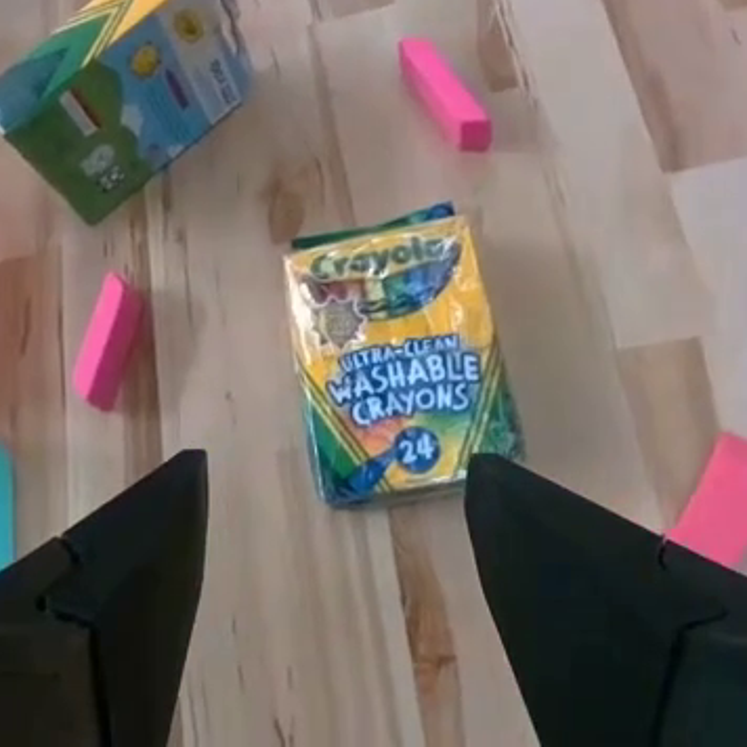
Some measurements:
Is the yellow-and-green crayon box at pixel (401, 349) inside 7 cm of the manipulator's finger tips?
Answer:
No
